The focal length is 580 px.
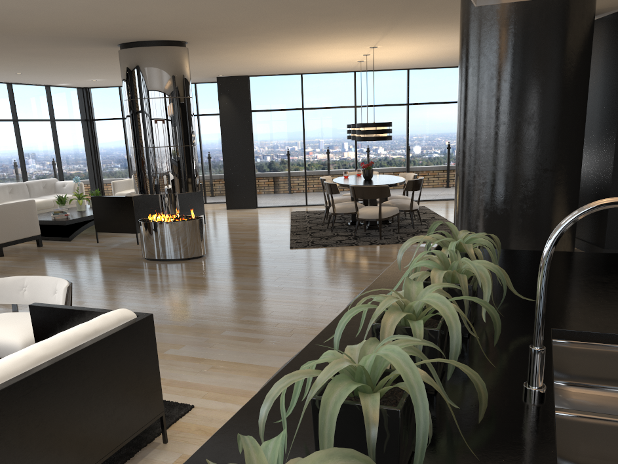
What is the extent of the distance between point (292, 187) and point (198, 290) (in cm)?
680

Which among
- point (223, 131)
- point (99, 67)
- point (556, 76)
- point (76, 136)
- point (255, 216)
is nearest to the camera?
point (556, 76)

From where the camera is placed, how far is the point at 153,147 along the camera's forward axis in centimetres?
747

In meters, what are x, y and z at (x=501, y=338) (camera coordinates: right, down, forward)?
(0.52, 0.29, 1.55)

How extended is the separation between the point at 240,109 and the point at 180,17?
6.48 m

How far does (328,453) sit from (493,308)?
2.52 ft

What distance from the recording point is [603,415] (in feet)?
3.87

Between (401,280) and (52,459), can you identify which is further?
(52,459)

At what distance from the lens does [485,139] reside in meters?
3.51

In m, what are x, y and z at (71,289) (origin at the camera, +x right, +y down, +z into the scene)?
(-1.65, 0.40, 3.98)

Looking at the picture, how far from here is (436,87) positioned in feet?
40.8

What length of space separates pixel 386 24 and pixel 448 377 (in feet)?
20.7

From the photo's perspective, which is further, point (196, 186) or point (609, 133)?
point (196, 186)

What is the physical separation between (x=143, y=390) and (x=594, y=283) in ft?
6.99

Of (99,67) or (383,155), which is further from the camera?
(383,155)

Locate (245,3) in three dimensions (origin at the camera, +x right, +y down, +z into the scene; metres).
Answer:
(-0.57, -2.03, 5.43)

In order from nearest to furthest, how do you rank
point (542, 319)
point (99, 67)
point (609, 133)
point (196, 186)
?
point (542, 319) → point (609, 133) → point (196, 186) → point (99, 67)

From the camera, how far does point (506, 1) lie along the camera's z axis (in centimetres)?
219

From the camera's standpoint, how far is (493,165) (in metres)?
3.52

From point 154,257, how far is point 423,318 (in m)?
6.89

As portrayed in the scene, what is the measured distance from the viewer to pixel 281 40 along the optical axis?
771 centimetres

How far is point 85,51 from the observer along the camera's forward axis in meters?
7.91

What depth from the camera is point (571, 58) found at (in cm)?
348
